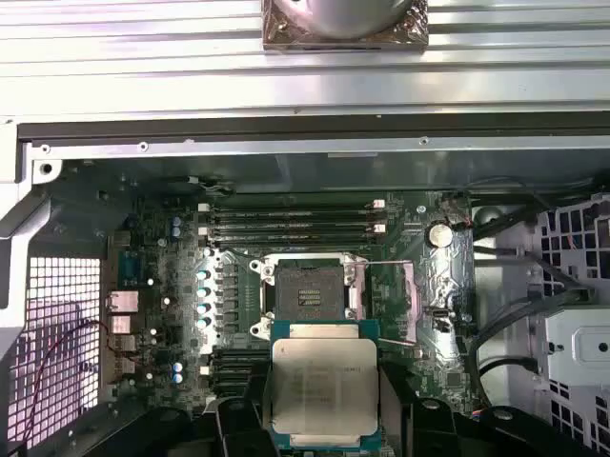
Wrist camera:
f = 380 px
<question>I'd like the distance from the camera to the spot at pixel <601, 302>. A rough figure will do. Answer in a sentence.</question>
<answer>The picture puts the spot at pixel <601, 302> at a depth of 26cm.</answer>
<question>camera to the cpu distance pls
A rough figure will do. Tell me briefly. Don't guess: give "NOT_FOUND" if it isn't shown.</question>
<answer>In camera coordinates, the cpu has a depth of 15cm.</answer>
